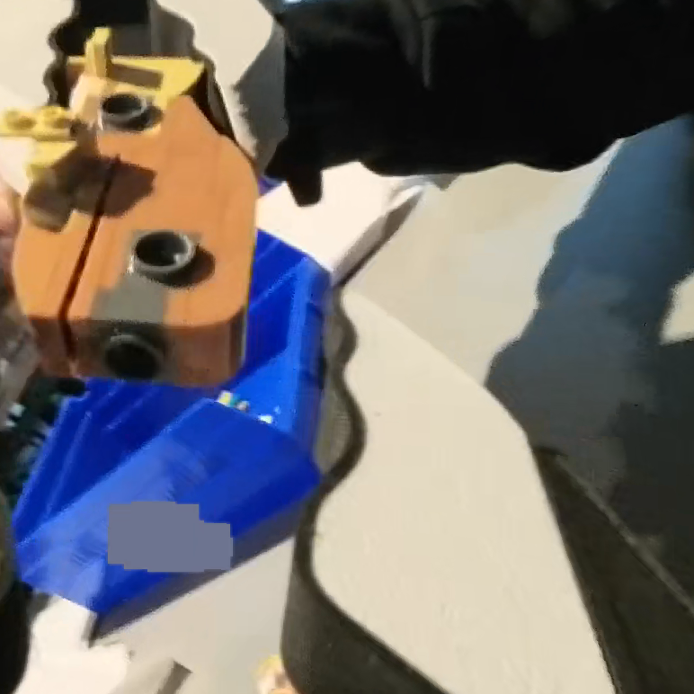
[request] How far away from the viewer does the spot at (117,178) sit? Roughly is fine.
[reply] From where the picture was taken, the spot at (117,178) is about 14 centimeters away.
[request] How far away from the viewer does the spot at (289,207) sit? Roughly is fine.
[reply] From where the picture was taken, the spot at (289,207) is about 68 centimeters away.
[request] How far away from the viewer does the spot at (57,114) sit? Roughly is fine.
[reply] From where the picture was taken, the spot at (57,114) is about 13 centimeters away.
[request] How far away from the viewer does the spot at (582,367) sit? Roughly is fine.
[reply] From where the picture was taken, the spot at (582,367) is about 38 centimeters away.
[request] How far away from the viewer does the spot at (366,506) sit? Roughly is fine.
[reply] From where the picture was taken, the spot at (366,506) is about 8 centimeters away.
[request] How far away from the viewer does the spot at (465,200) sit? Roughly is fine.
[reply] From where the picture was taken, the spot at (465,200) is about 57 centimeters away.
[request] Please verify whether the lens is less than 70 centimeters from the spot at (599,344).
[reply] Yes.
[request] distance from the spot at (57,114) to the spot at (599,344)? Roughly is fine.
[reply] The straight-line distance between the spot at (57,114) and the spot at (599,344) is 30 centimeters.
